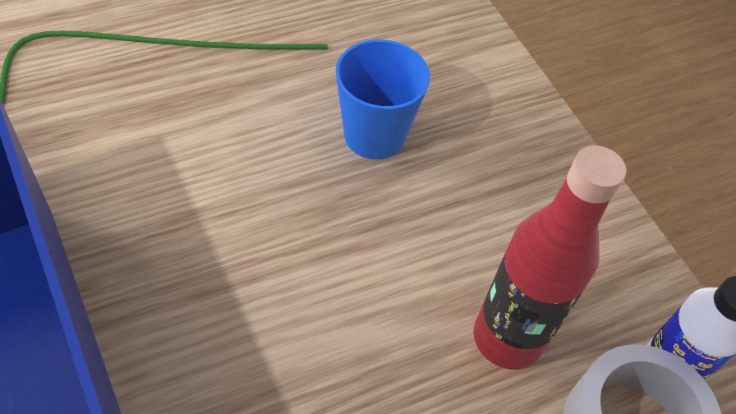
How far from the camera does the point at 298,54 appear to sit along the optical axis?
807mm

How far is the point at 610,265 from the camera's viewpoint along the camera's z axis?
0.691 meters

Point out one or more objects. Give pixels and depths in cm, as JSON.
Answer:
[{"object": "cup", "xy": [379, 85], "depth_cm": 74.0}, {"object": "bottle", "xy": [548, 264], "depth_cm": 50.6}]

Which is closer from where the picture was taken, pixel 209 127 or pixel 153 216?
pixel 153 216

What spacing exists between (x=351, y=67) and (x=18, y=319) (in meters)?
0.351

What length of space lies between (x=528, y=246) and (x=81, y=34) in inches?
20.61

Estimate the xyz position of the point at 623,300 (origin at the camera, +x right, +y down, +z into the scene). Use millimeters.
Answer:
(221, 80, 673)

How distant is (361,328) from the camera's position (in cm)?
63.7

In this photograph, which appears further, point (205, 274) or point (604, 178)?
point (205, 274)

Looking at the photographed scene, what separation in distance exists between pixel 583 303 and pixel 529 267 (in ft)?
0.576

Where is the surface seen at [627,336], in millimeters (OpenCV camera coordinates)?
(218, 108, 653)

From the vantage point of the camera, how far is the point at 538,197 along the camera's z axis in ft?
2.387

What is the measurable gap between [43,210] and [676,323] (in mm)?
474

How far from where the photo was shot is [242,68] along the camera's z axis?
0.789 m

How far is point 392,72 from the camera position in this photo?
72.7 centimetres

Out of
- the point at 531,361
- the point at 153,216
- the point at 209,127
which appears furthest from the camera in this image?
the point at 209,127

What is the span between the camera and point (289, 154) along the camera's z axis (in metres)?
0.733

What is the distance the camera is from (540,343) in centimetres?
59.1
